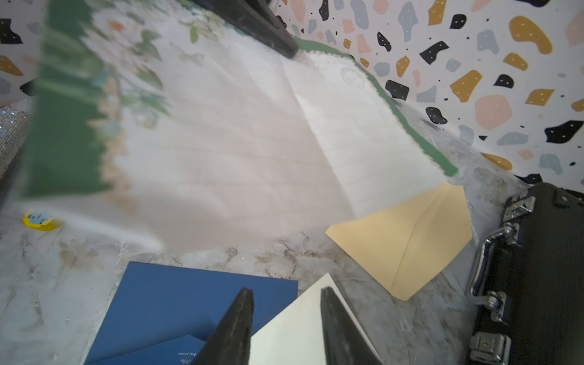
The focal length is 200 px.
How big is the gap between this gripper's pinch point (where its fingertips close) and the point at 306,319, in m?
0.18

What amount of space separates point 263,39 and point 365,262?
272mm

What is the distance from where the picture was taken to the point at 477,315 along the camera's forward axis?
0.25m

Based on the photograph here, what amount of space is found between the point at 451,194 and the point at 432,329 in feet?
0.64

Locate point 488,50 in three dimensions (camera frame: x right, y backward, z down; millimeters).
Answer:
(331, -336, -199)

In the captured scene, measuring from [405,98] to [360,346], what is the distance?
536 millimetres

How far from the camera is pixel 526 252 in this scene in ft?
0.82

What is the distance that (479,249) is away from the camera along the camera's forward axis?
29.7cm

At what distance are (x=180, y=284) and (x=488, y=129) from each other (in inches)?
22.83

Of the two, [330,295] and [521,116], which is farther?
[521,116]

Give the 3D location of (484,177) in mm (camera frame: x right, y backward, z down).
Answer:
(355, -369, -6)

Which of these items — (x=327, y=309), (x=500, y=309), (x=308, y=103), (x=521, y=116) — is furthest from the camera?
(x=521, y=116)

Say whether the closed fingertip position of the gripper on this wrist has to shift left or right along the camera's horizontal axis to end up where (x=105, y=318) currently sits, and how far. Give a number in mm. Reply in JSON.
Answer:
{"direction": "left", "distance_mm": 211}

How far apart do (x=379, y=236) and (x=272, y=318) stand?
0.595 feet

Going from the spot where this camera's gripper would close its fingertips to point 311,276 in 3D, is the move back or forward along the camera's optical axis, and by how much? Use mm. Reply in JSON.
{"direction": "forward", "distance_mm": 177}

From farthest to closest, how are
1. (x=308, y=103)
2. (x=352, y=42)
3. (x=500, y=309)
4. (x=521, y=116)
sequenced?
(x=352, y=42)
(x=521, y=116)
(x=500, y=309)
(x=308, y=103)

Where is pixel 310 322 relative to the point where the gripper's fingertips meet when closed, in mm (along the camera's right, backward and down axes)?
(27, -148, 106)

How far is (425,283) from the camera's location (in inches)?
10.01

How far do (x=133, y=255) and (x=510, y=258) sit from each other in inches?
19.20

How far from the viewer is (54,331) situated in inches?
9.01

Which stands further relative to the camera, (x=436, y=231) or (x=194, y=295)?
(x=436, y=231)

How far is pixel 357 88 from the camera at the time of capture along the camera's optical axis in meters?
0.14

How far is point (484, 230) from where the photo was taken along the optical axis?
318 mm

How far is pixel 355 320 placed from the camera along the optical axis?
0.817ft

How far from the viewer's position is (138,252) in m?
0.27

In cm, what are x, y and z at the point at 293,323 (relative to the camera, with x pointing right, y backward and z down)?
(0.6, -23.2, 15.1)
